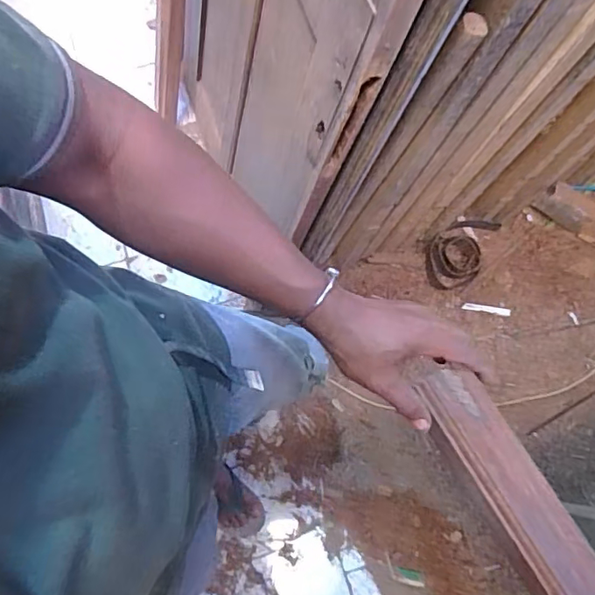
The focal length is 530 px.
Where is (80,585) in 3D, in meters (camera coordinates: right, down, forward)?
(-0.118, 0.156, 0.285)

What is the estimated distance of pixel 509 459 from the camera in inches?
17.12

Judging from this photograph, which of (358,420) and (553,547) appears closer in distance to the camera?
(553,547)

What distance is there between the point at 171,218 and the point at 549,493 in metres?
0.364

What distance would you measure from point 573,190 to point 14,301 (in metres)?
1.455

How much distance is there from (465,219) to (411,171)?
0.457 meters

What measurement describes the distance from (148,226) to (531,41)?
60.7 centimetres

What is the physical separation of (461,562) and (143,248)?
3.550 ft

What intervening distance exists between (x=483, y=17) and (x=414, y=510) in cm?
100.1

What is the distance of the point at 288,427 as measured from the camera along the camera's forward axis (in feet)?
4.339

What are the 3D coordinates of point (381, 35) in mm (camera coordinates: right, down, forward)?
(91, -286, 576)

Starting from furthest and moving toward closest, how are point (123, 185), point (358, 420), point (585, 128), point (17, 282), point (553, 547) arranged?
point (358, 420) > point (585, 128) > point (553, 547) > point (123, 185) > point (17, 282)

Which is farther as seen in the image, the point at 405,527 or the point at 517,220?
the point at 517,220

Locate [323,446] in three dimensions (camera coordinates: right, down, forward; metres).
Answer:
(0.064, 0.370, 1.308)

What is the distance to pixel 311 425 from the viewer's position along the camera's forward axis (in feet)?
4.337

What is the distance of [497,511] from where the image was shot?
431mm

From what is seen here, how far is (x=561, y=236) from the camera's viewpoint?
53.75 inches

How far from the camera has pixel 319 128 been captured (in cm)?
78.2

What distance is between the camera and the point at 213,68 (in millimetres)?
1246

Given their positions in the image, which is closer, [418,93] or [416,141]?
[418,93]

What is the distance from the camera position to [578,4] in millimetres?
666

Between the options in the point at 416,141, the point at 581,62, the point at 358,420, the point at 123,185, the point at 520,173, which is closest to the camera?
the point at 123,185

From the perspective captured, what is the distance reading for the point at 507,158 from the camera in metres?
1.019
